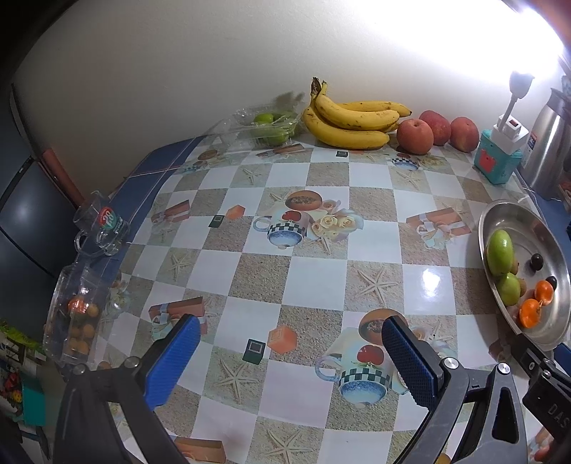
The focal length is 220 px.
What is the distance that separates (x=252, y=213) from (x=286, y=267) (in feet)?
0.353

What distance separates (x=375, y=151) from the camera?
0.353 m

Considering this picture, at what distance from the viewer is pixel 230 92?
1.412 ft

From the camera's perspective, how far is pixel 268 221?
30.1 centimetres

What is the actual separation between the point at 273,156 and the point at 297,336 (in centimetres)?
31.6

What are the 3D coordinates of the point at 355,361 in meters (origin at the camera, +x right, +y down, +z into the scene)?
(0.063, 0.105, 0.184)

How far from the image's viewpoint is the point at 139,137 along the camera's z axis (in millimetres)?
552

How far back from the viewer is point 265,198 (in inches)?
12.96

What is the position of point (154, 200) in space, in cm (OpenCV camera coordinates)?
(-28.5, -10.7, 39.2)

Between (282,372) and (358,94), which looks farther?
(358,94)

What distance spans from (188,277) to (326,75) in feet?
1.592

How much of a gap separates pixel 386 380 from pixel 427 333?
6.4cm

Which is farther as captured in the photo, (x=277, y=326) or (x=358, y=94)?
(x=358, y=94)

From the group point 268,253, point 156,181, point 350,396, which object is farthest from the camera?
point 156,181

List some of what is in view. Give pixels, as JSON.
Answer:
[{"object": "glass mug", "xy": [102, 228]}]

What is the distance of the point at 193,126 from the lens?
520 mm

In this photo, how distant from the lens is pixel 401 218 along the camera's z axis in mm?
263

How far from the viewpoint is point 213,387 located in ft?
0.626
